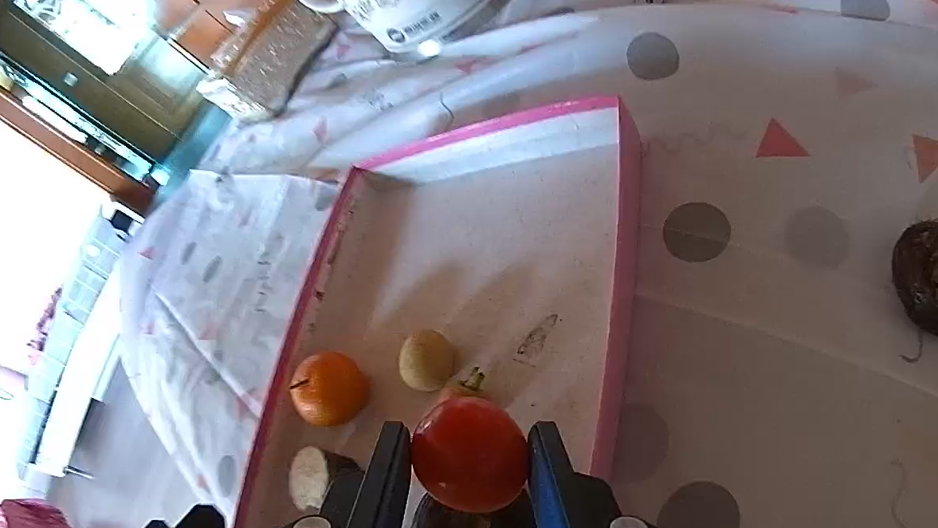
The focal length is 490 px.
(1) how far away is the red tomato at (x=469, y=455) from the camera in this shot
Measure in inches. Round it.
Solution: Close to 4 in.
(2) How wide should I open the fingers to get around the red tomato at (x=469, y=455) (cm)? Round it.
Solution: Approximately 3 cm.
